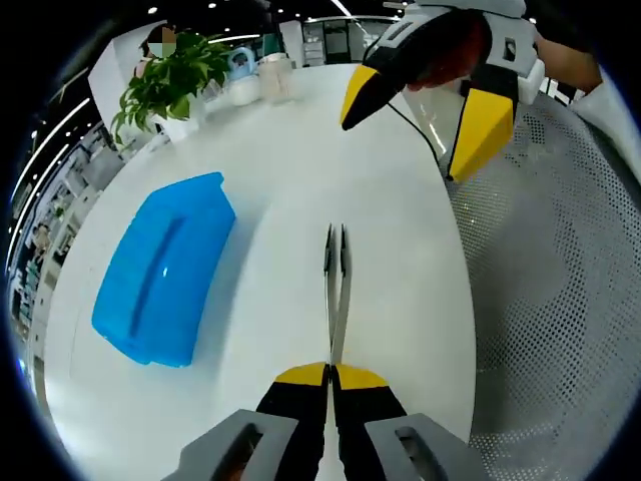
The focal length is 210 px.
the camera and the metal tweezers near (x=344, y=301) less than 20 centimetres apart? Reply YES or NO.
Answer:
YES.
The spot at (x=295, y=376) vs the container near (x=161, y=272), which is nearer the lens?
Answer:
The spot at (x=295, y=376).
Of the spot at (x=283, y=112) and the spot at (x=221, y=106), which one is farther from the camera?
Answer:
The spot at (x=221, y=106).
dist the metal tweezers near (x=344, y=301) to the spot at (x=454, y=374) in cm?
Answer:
9.5 centimetres.
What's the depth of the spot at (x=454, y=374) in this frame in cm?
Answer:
11.0 centimetres.
